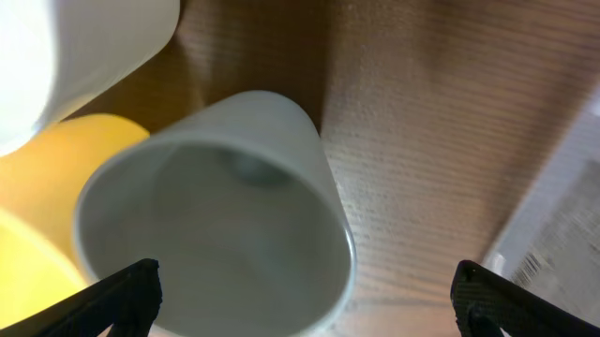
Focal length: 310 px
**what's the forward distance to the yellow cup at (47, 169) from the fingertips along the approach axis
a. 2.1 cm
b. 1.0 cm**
a.

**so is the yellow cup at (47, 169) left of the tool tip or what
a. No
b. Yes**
b.

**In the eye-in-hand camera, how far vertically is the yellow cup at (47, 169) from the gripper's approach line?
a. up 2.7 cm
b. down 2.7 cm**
a.

